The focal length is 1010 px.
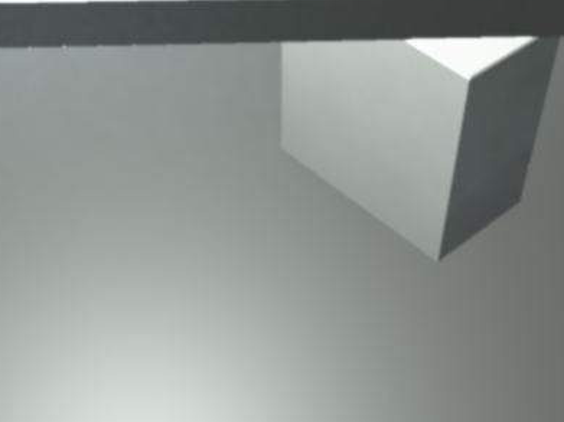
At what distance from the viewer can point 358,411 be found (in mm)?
358

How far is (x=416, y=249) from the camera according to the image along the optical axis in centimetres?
41.7

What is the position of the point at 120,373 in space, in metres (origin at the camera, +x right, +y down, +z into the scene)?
(-0.059, 0.059, 0.371)

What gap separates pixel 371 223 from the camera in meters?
0.427

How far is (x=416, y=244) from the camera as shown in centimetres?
41.6

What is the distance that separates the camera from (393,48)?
0.370m

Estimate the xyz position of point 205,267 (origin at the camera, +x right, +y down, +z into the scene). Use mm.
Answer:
(-31, 23, 409)

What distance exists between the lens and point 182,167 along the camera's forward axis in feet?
1.483

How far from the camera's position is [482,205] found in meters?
0.411

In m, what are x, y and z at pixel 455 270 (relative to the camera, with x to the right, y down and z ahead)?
(0.071, 0.024, 0.408)

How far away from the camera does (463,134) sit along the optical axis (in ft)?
1.199

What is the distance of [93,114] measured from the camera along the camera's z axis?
478mm
